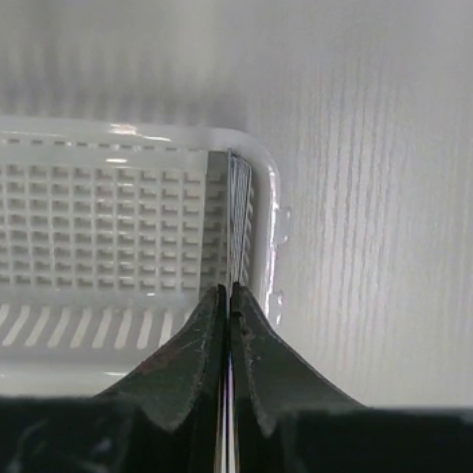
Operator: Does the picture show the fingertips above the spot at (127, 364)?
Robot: yes
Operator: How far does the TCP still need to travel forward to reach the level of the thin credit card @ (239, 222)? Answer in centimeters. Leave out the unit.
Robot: 7.4
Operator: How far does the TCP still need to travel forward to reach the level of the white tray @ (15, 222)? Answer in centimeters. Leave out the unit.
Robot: 7.4
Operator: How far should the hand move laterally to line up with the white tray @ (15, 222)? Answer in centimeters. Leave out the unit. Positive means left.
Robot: +9.9
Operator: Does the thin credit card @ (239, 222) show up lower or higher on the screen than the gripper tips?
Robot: higher
